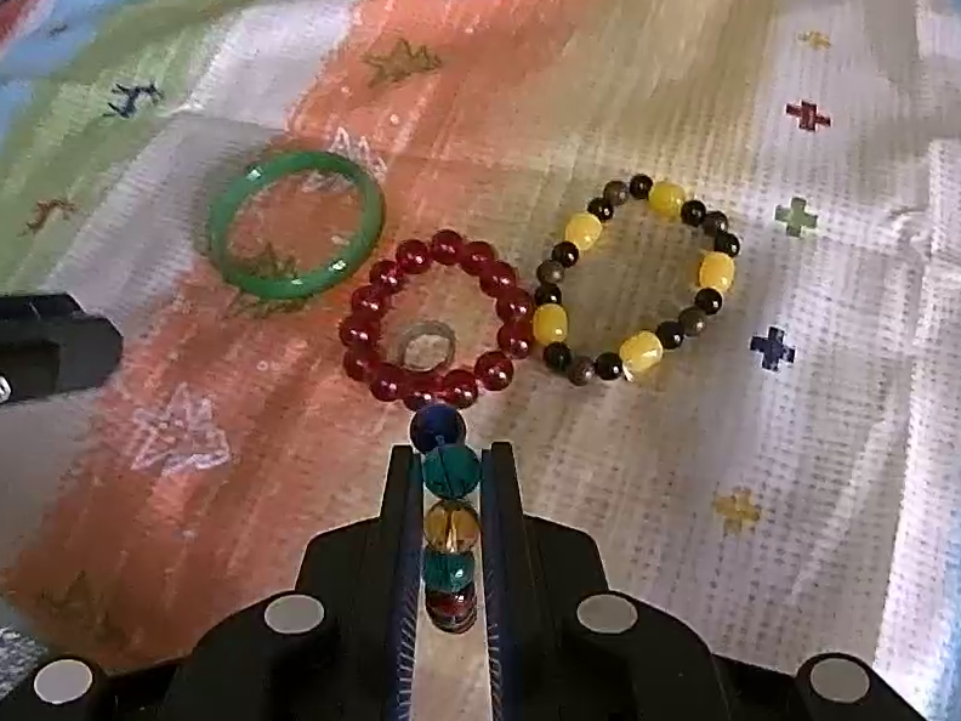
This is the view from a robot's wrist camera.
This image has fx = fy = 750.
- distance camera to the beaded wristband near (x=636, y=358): 9.4 inches.
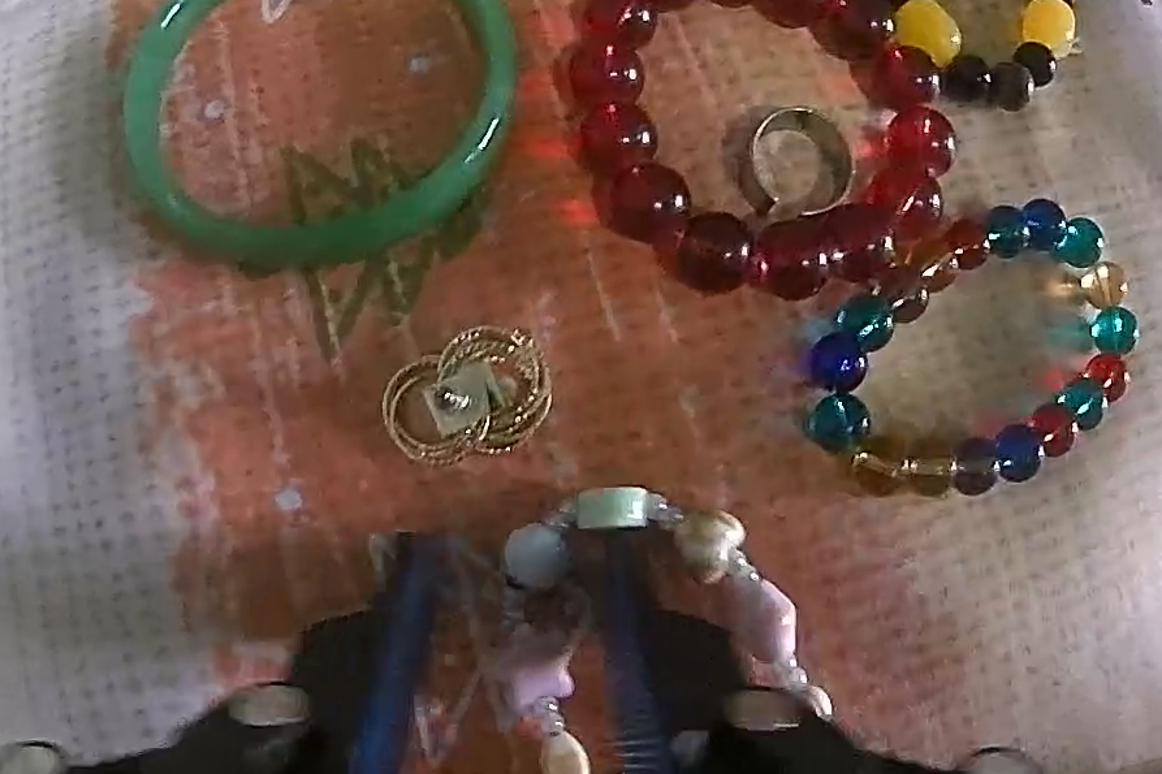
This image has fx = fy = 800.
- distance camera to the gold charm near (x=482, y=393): 4.8 inches.
